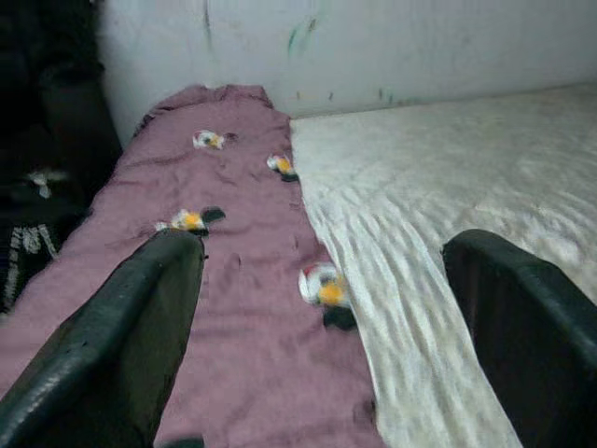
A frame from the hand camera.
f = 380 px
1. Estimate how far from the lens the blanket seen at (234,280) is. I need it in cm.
approximately 58cm
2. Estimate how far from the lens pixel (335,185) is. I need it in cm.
approximately 88cm
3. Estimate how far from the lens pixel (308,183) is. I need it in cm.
approximately 91cm
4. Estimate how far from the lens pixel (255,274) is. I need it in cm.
approximately 58cm
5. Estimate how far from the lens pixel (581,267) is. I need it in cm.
approximately 56cm
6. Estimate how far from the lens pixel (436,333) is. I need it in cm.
approximately 48cm
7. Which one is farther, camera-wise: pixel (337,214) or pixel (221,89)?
pixel (221,89)
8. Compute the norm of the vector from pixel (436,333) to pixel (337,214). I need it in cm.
approximately 34cm
